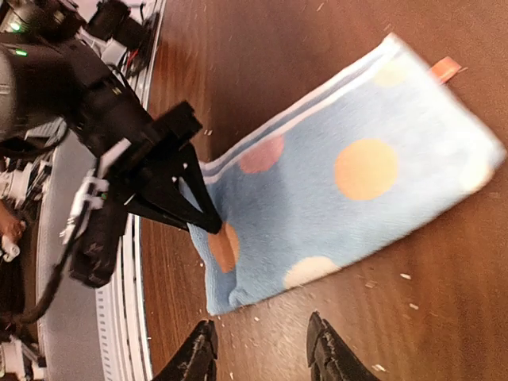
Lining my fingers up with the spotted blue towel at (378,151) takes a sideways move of 3 inches right.
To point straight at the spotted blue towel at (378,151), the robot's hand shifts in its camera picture up.
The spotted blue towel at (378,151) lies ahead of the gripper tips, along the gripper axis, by 4 inches.
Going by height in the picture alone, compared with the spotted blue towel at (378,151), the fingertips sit lower.
